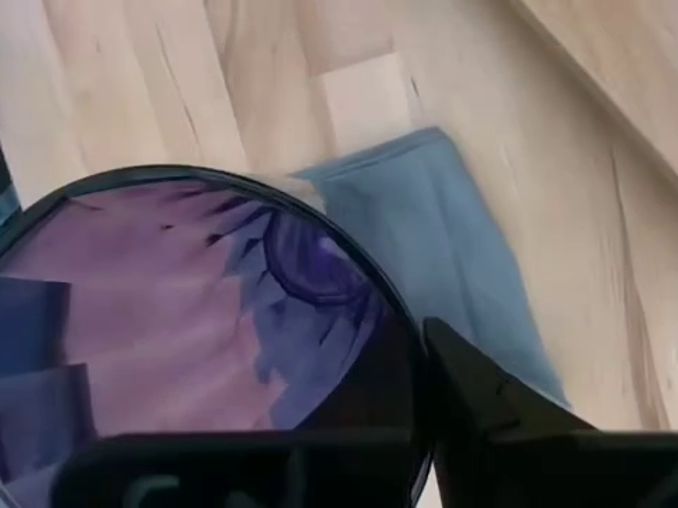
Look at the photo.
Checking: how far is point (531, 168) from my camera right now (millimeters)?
About 221 mm.
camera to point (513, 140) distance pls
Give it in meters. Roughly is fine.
About 0.22 m.
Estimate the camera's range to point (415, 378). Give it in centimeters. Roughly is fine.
About 8 cm.
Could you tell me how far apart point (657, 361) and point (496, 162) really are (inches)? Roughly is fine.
About 5 in.
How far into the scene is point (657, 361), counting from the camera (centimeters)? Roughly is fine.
About 22 cm.
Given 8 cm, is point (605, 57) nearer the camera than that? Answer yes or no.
No.
